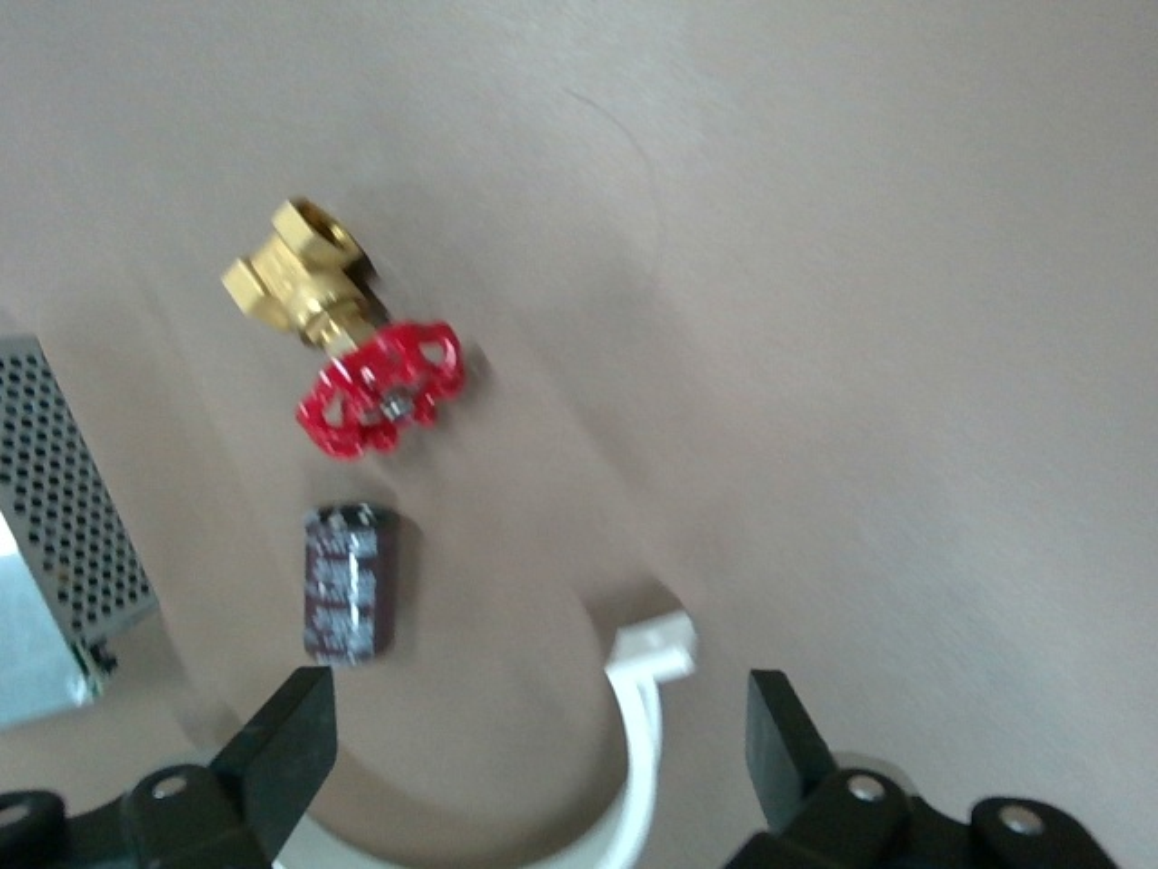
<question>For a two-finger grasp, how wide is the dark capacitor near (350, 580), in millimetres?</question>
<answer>I'd put it at 28 millimetres.</answer>
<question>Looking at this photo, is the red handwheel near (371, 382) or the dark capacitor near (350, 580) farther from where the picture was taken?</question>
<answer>The dark capacitor is further.</answer>
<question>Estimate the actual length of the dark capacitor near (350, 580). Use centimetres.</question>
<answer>I'd say 5.1 centimetres.</answer>
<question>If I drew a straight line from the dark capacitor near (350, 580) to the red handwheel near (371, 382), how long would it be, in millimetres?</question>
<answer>Close to 70 millimetres.</answer>
